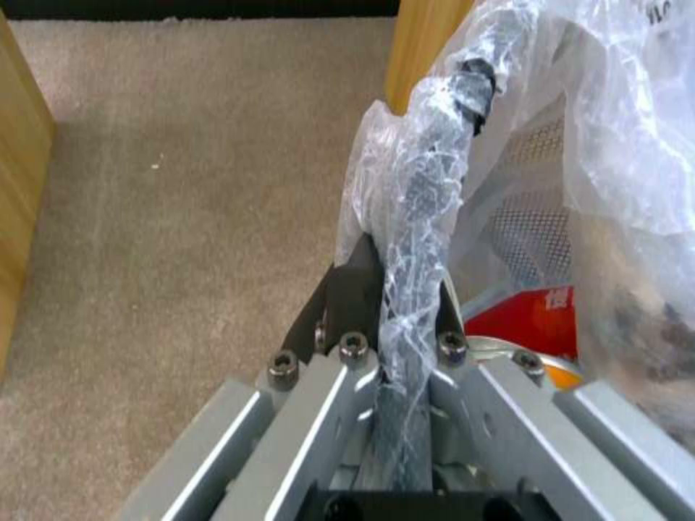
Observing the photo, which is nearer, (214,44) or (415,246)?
(415,246)

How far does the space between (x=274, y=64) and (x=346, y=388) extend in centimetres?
79.0

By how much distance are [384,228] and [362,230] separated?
0.020 m

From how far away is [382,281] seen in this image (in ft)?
0.384

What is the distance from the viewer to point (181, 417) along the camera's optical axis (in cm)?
42.4

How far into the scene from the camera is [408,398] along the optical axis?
3.81 inches

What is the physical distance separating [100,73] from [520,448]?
856 millimetres

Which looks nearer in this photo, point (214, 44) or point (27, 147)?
point (27, 147)

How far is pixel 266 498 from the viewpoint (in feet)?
0.208

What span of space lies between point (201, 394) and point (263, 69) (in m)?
0.548

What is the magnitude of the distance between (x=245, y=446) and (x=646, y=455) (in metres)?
0.082

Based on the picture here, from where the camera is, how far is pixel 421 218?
101 millimetres

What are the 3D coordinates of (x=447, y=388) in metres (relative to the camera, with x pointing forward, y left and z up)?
(0.095, -0.027, -0.026)

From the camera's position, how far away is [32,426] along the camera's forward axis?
397 millimetres

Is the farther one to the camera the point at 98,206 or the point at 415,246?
the point at 98,206

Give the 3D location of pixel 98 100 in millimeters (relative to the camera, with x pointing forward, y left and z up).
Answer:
(648, 460, 224)

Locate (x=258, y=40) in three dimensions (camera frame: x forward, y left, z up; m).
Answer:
(0.813, 0.202, 0.383)

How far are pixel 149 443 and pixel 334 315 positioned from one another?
399 millimetres

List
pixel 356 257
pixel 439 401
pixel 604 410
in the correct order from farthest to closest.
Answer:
pixel 356 257 → pixel 439 401 → pixel 604 410

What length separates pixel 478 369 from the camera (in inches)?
3.44

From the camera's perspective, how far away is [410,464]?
0.096 meters

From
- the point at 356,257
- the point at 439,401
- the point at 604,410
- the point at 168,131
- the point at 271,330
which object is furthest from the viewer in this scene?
the point at 168,131

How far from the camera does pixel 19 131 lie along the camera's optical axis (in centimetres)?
50.9
